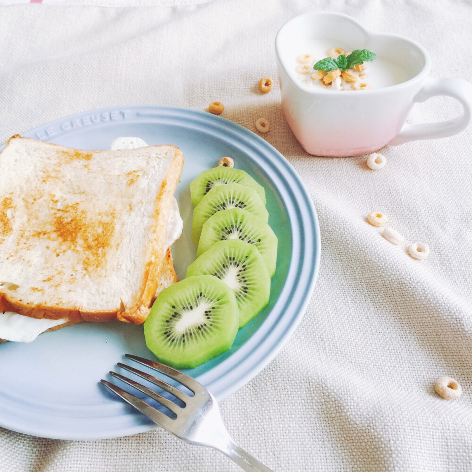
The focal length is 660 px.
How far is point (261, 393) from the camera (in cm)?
33.1
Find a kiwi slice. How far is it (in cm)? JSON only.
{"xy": [192, 321], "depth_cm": 32.3}
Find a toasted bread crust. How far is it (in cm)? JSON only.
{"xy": [159, 242], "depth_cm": 34.7}
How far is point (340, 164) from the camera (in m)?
0.411
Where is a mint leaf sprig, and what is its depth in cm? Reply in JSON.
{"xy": [345, 61], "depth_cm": 38.9}
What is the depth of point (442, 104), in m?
0.443
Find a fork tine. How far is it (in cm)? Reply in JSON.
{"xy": [171, 373], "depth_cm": 31.2}
